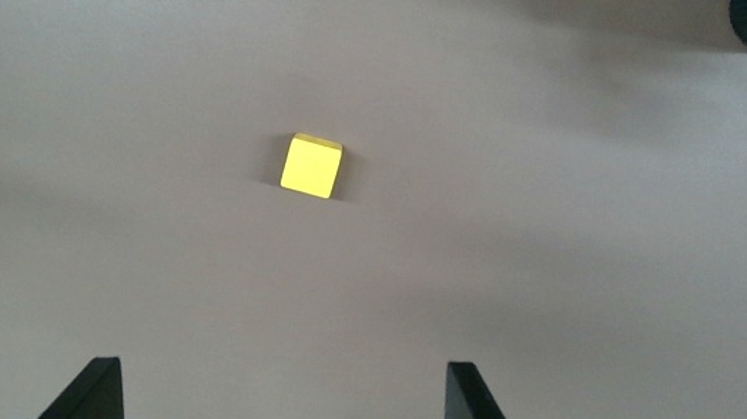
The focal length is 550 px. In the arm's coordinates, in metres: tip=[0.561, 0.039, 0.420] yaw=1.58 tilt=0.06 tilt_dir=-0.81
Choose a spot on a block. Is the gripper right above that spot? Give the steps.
Block: pixel (310, 166)
Where the gripper would land: (328, 174)
Error right in the image: about -0.018 m
Error up in the image: about 0.009 m
Image right, in the arm's axes = (cos(yaw), sin(yaw)) = (cos(1.58), sin(1.58)) = (-0.009, 1.000)
Image up, in the arm's axes = (-sin(yaw), cos(yaw)) = (-1.000, -0.009)
Move = error right * image right + error up * image up = -0.018 * (-0.009, 1.000) + 0.009 * (-1.000, -0.009) = (-0.009, -0.018) m
New position = tip + move = (0.561, 0.039) + (-0.009, -0.018) = (0.552, 0.021) m
Distance to move = sqrt((-0.009)^2 + (-0.018)^2) = 0.02012 m
Lined up (within 0.02 m)? 0.02012 >= 0.02, so no
